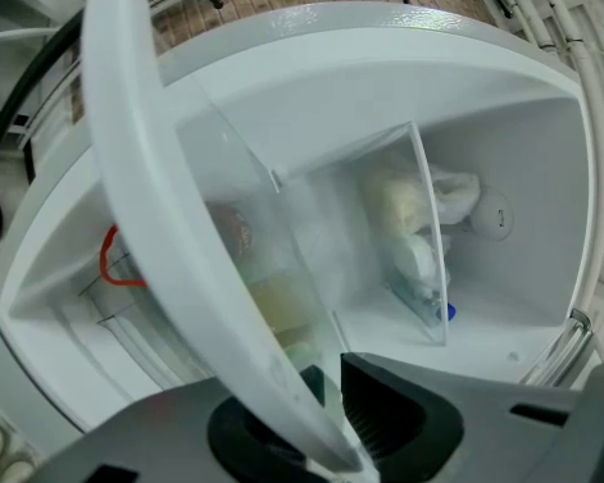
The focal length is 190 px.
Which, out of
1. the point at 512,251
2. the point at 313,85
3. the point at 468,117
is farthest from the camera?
the point at 512,251

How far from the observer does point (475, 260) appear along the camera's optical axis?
381 millimetres

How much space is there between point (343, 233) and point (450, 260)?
34.1 centimetres

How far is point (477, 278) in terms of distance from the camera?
38.4 centimetres

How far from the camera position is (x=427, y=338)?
32.5 cm

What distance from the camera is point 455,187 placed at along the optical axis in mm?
307

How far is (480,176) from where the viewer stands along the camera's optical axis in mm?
292

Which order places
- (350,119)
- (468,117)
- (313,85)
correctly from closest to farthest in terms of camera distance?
1. (313,85)
2. (350,119)
3. (468,117)

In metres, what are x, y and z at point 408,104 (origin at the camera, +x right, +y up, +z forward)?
(0.099, 0.139, 0.155)

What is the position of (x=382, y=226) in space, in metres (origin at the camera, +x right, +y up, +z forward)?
(0.189, 0.039, 0.432)

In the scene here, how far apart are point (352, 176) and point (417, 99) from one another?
34.2 centimetres

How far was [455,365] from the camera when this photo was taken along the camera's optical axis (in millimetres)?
241

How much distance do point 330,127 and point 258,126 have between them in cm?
7.4

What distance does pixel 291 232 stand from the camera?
498mm

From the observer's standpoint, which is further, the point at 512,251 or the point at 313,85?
the point at 512,251

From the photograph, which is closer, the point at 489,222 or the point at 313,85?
the point at 313,85

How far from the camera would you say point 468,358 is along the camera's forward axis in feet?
0.780

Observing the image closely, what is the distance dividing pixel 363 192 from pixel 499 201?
0.307 m

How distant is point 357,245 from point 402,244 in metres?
0.165

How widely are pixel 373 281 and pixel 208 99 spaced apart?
0.562 meters

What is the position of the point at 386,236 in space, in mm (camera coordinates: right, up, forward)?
(199, 15, 431)

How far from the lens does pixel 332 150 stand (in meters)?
0.271

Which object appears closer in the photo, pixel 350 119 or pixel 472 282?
pixel 350 119
